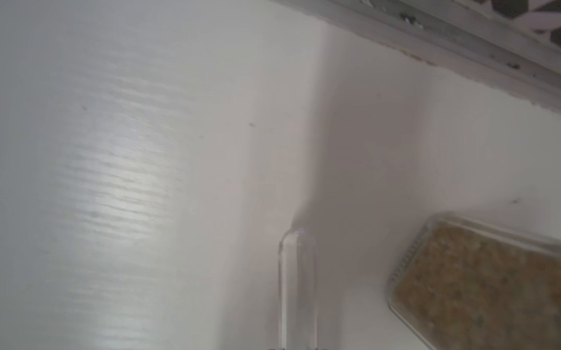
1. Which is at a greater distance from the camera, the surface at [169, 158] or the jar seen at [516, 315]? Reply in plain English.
Between the surface at [169, 158] and the jar seen at [516, 315], the greater distance from the camera belongs to the surface at [169, 158].
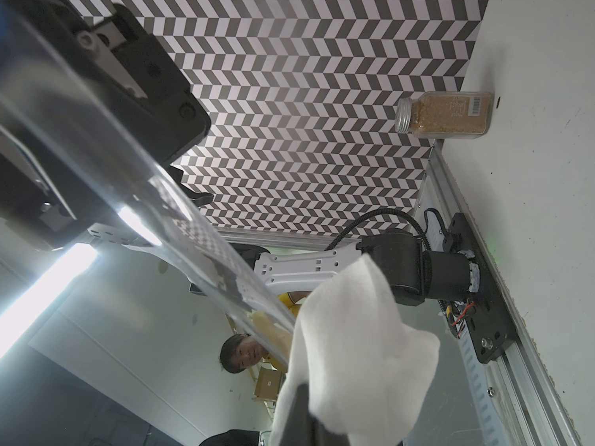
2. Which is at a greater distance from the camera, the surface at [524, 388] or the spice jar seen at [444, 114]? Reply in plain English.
Between the surface at [524, 388] and the spice jar seen at [444, 114], the greater distance from the camera belongs to the spice jar seen at [444, 114].
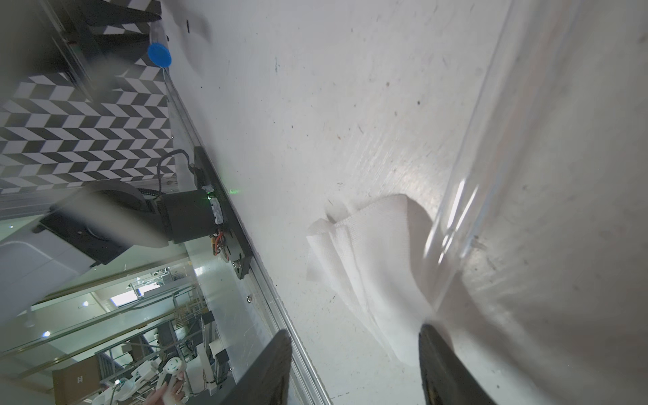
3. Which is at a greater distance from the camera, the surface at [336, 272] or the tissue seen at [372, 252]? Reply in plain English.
Between the surface at [336, 272] and the tissue seen at [372, 252], the greater distance from the camera belongs to the surface at [336, 272].
